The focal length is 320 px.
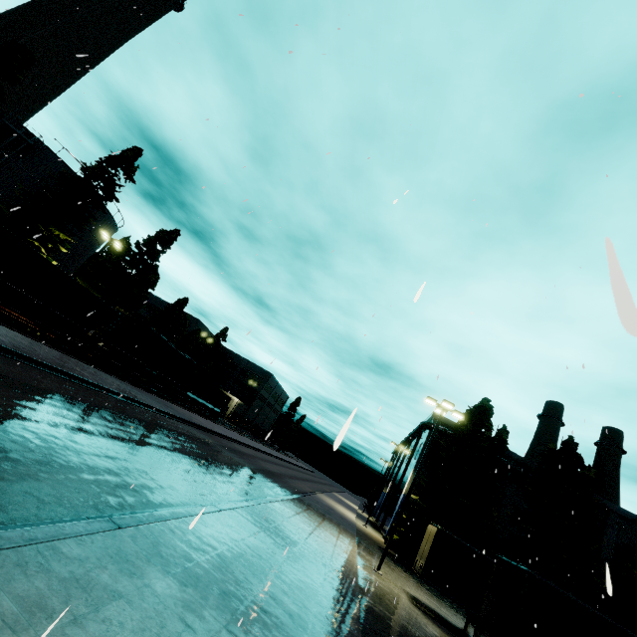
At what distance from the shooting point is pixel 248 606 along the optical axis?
5992mm

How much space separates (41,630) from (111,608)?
0.96 meters

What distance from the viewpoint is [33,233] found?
28047 mm

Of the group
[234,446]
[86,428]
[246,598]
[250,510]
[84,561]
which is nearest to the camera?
[84,561]

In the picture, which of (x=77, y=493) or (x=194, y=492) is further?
(x=194, y=492)

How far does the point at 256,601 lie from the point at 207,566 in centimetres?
118

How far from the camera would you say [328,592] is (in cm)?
923

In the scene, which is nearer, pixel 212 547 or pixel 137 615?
pixel 137 615

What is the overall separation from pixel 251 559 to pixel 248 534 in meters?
1.74

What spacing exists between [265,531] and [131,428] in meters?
8.09

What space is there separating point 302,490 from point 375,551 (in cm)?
1228

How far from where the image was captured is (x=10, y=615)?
3.22 metres

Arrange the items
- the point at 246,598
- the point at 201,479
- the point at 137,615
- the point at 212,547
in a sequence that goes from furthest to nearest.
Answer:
the point at 201,479
the point at 212,547
the point at 246,598
the point at 137,615

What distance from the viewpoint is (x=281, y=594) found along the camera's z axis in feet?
23.9

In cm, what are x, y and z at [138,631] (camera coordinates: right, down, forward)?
(-224, 391, 397)

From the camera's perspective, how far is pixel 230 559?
291 inches

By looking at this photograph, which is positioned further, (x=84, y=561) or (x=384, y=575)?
(x=384, y=575)

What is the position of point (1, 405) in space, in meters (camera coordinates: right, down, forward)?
(-8.51, 2.34, 8.55)

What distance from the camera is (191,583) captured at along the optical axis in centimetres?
559

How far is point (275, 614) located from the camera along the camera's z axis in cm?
630

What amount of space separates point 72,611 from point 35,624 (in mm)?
463

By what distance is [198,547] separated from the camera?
23.0 feet

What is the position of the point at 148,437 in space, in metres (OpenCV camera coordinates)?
(-8.05, 5.64, 15.11)
